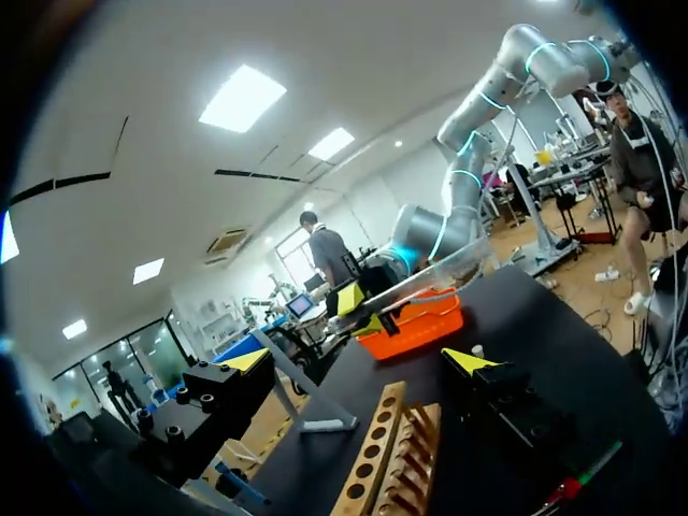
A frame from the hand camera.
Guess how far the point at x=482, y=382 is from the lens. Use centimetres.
I'd say 6.3 cm.

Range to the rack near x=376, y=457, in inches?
About 7.7 in from the camera.

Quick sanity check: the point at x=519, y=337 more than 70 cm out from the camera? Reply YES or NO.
NO

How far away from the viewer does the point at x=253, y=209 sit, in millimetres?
Roughly 3517 mm.

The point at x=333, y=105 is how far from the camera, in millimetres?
2117 mm from the camera.

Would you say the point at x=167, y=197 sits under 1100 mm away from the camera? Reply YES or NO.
NO

